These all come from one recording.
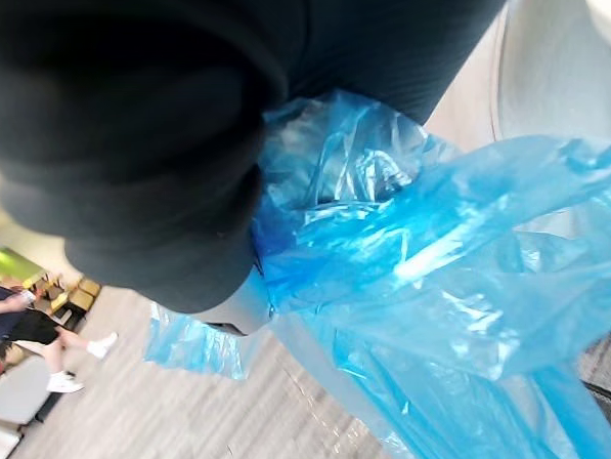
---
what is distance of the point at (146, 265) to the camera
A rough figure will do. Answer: 68 millimeters
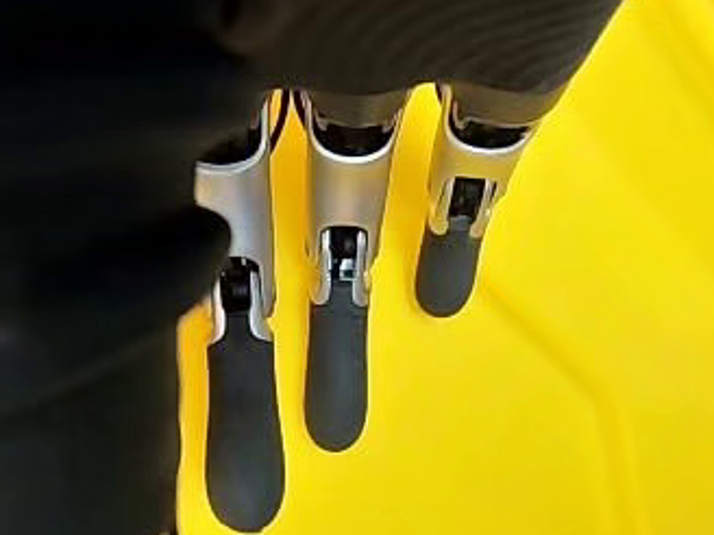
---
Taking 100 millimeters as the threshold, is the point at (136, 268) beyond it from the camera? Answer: nope
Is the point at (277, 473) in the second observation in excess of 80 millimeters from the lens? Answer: yep
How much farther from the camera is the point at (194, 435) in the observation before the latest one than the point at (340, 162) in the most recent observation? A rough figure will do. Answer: 955 millimeters
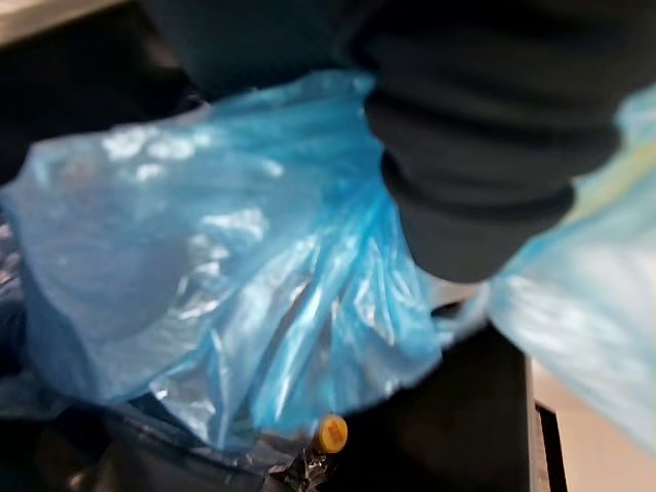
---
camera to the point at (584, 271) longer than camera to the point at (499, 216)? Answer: yep
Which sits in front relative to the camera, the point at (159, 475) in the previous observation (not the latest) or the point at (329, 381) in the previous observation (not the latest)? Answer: the point at (159, 475) in the previous observation (not the latest)
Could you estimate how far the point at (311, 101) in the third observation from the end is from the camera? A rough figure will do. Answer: 72 millimeters
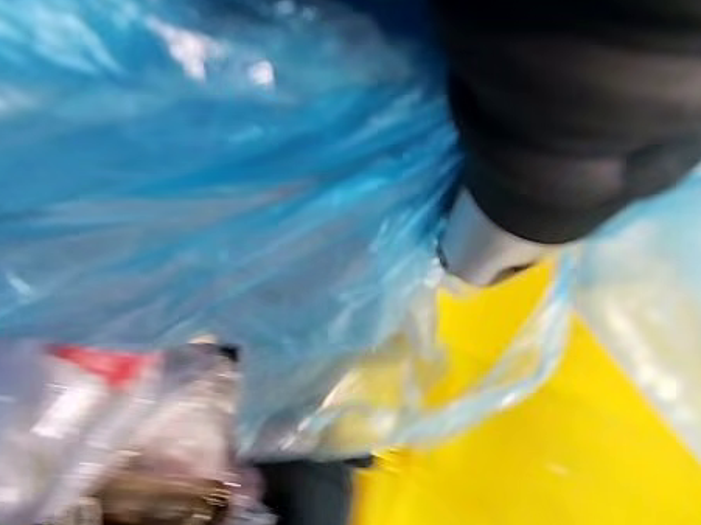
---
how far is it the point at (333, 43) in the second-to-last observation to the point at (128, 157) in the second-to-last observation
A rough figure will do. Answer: 64 millimeters
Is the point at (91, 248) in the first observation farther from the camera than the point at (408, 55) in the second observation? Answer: nope
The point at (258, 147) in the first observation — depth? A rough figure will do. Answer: 63 millimeters
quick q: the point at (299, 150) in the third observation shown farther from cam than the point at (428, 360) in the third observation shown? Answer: nope
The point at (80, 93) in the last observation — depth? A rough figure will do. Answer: 85 millimeters
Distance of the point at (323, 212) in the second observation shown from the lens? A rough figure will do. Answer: 143 millimeters
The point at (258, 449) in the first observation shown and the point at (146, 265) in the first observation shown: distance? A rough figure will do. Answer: 1040 millimeters
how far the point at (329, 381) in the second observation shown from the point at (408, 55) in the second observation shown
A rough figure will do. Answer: 88 millimeters
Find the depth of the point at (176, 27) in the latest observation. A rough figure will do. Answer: 79 millimeters
